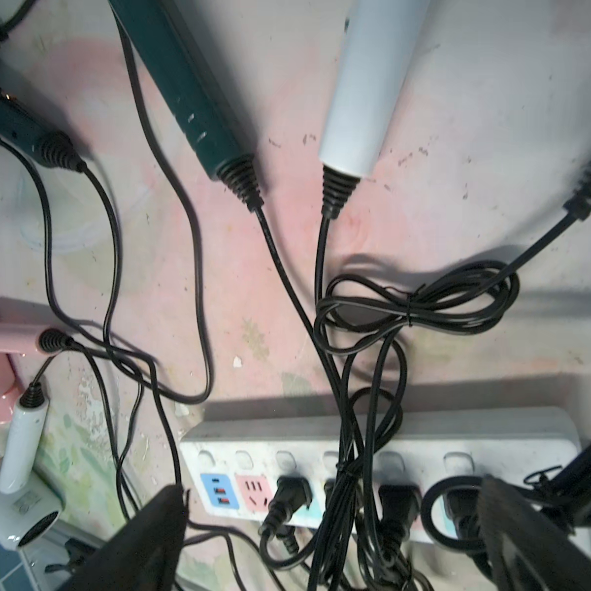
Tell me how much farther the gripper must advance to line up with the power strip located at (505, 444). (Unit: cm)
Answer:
approx. 6.9 centimetres
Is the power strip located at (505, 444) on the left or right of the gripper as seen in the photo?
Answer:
right
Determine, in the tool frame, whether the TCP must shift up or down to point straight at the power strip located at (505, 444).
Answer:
down
